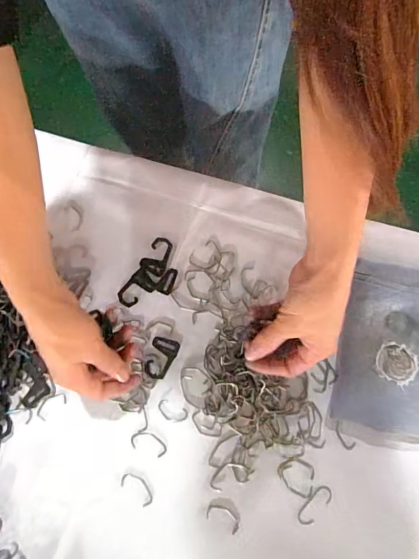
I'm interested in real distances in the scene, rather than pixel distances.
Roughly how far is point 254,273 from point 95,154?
242 millimetres

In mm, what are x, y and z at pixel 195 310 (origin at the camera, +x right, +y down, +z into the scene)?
(-15, 30, 445)

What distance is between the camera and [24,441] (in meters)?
0.445

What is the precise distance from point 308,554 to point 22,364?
1.124 feet

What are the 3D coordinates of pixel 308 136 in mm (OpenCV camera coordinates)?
(82, -120, 306)

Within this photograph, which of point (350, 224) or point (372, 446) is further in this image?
point (372, 446)

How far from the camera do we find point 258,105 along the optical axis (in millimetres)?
493

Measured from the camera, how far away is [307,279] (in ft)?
1.068

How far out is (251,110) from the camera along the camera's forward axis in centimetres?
49.9

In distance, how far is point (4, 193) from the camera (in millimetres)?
290

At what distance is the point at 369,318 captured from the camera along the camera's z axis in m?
0.405

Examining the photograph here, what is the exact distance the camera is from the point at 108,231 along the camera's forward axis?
46.2 cm

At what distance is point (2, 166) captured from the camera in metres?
0.283

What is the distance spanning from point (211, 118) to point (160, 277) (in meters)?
0.251

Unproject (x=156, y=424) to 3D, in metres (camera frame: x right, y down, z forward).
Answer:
(-0.054, 0.145, 0.435)

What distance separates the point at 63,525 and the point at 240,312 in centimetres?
27.3

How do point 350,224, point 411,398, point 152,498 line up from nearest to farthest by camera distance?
1. point 350,224
2. point 411,398
3. point 152,498

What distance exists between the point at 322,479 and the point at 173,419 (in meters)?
0.160

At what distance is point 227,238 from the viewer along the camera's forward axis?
45.0 cm

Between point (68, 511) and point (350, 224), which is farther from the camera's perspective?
point (68, 511)

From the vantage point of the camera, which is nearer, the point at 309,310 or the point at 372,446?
the point at 309,310

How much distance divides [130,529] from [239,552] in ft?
0.356

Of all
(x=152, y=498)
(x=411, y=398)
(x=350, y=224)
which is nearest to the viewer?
(x=350, y=224)
